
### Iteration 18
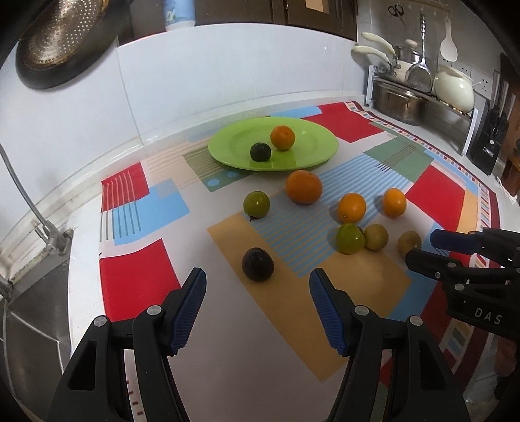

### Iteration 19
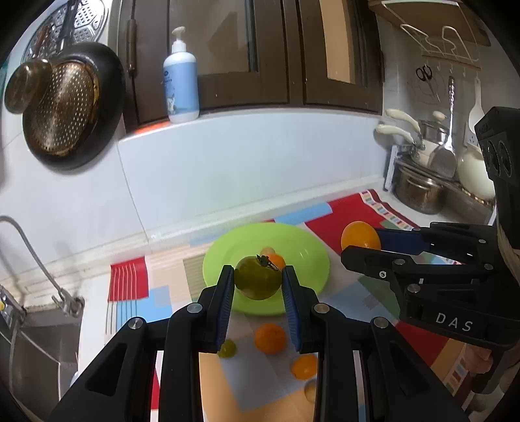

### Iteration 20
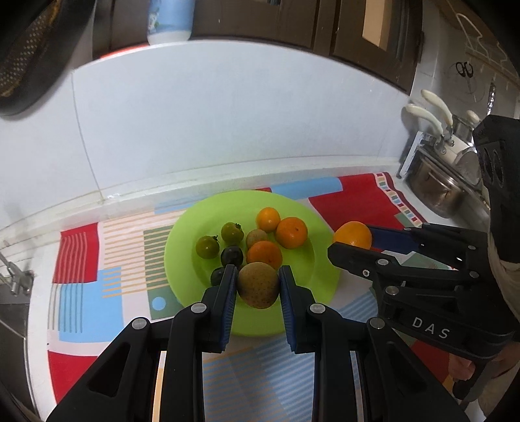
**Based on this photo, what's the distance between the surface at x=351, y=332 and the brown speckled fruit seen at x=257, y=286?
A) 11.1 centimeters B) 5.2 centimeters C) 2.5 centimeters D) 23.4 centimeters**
B)

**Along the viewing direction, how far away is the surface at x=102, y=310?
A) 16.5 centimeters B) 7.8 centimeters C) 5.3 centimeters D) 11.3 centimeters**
A)

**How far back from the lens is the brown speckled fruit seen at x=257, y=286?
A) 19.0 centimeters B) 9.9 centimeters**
B)

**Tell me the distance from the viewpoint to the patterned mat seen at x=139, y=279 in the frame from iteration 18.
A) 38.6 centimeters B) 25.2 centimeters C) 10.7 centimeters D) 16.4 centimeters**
D)

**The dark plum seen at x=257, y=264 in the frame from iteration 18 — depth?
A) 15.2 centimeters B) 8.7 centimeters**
A)

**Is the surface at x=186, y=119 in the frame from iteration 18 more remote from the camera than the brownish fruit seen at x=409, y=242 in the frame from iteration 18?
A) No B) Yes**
B)

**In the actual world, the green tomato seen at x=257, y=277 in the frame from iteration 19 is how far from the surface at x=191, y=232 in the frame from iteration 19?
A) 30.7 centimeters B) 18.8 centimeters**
A)

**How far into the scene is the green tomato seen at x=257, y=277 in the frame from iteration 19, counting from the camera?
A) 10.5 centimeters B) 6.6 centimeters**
A)

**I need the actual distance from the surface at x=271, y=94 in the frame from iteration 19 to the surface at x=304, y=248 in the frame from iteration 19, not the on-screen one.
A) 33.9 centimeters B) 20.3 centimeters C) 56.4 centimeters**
A)

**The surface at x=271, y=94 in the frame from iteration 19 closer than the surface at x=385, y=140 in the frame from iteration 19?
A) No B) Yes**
B)

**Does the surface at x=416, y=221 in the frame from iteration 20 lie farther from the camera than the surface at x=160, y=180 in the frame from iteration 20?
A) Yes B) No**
A)

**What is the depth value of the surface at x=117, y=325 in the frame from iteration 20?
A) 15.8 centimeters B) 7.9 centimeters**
A)

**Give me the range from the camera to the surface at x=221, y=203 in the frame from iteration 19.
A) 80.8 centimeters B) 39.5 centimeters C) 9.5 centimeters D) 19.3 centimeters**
B)

